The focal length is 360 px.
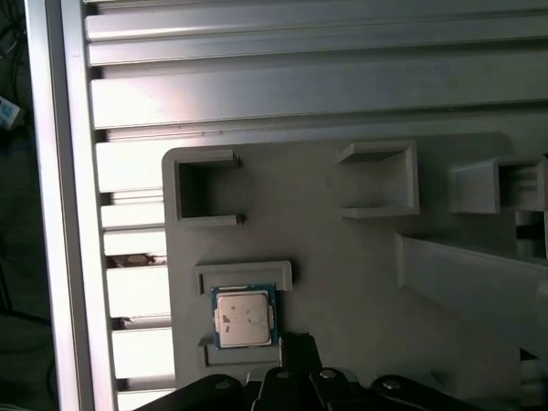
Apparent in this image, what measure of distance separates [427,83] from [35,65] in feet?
0.814

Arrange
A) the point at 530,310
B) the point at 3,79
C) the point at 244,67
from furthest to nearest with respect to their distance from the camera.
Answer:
1. the point at 3,79
2. the point at 244,67
3. the point at 530,310

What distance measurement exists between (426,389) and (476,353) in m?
0.156

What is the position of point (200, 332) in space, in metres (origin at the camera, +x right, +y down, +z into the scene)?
(-0.045, 0.079, 0.221)

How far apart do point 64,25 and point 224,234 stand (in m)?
0.166

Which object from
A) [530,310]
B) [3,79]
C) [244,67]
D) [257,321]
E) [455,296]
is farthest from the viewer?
[3,79]

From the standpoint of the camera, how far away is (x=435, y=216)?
0.224m

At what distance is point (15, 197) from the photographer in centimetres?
105.5

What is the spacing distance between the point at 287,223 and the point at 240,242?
0.101 ft

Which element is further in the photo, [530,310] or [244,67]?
[244,67]

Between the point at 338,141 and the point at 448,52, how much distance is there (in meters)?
0.093

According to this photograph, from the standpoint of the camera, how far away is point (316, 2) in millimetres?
229

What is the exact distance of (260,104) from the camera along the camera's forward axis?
0.748 ft

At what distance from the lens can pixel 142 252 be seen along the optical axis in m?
0.230

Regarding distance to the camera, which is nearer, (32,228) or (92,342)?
(92,342)

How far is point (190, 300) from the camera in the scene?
0.724 feet

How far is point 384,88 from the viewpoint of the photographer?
22.9 cm

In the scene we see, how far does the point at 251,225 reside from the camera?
0.725 ft

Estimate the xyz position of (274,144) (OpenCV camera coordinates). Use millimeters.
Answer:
(0, -37, 221)

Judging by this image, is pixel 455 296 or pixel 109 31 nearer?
pixel 455 296

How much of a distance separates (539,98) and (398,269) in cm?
14.4

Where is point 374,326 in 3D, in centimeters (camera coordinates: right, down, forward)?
(6.3, 7.6, 22.4)

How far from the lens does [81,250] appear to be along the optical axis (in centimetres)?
22.8
